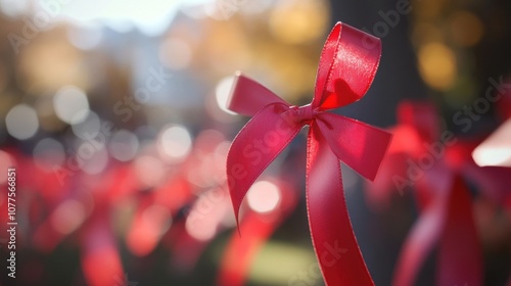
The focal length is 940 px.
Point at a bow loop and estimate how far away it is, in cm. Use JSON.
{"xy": [345, 66], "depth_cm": 54.4}
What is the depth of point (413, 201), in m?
0.706
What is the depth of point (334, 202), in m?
0.540
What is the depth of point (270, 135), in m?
0.554
